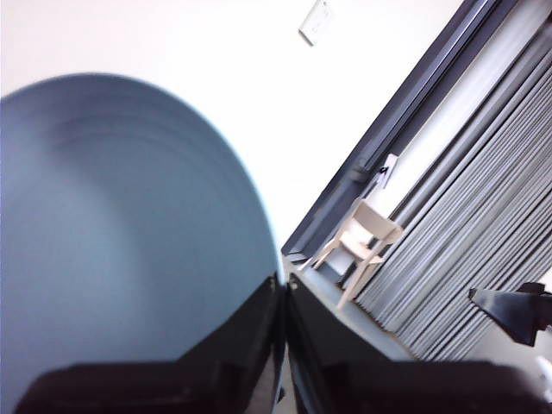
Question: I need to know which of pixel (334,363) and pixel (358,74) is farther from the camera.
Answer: Pixel (358,74)

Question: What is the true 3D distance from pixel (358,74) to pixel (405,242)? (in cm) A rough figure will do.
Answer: About 218 cm

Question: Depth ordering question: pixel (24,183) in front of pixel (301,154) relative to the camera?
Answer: Yes

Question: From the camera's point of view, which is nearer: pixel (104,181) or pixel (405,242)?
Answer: Pixel (104,181)

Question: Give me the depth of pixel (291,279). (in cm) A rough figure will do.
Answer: About 12 cm

